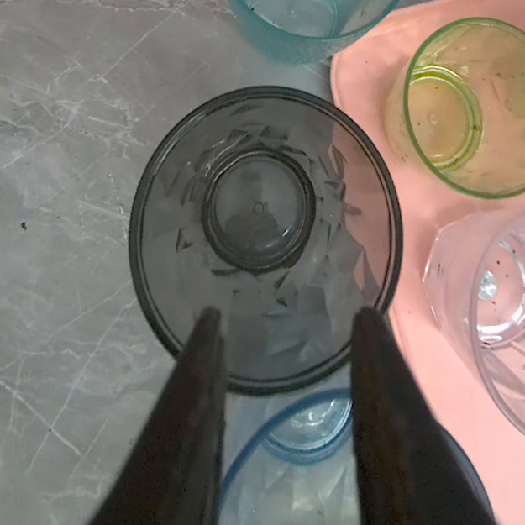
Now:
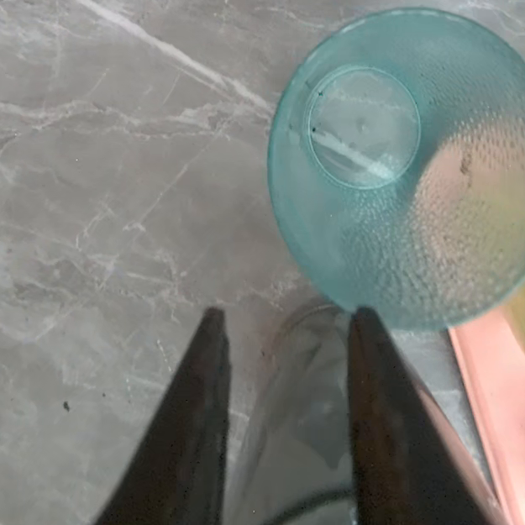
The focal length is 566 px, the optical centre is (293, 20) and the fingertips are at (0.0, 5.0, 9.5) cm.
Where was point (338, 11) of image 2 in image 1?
out of view
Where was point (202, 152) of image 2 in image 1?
[160, 24]
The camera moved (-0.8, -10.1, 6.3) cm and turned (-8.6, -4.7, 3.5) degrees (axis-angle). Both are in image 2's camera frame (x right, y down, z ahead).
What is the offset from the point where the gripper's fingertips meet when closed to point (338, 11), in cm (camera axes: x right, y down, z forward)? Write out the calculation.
Match in image 1: out of view, so can't triangulate
Estimated depth ≈ 26.9 cm
Right of the camera = (x - centre x) × depth / focal length = (338 - 293) × 26.9 / 566 = 2.1 cm
Down from the camera = (y - centre y) × depth / focal length = (11 - 20) × 26.9 / 566 = -0.4 cm
Offset = (right, down, depth) - fingertips = (2.1, -0.4, 26.9) - (0.0, 5.0, 9.5) = (2.1, -5.4, 17.4) cm
If I closed now, would that point be between the fingertips? no
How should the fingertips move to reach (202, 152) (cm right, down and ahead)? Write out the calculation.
Match in image 1: (160, 24)
Lens distortion: small
With the camera's turn undone = (160, 24) rotated by (8.6, 4.7, -3.5) degrees = (205, -54)
Parallax in y = -54 - 152 = -206 px
Pixels from centre = -54 - 20 = -74 px
Depth = (focal length × move down - pixels from centre × move ahead) / parallax = (566 × (-10.1) - (-74) × 6.3) / (-206) = (-5716.6 - (-466.2)) / (-206) = -5250.4 / (-206) = 25.5 cm
Right of the camera ≈ -4.1 cm
Down from the camera ≈ 5.6 cm
Offset = (right, down, depth) - fingertips = (-4.1, 5.6, 25.5) - (0.0, 5.0, 9.5) = (-4.1, 0.6, 16.0) cm
If I closed now, would that point be between the fingertips? no
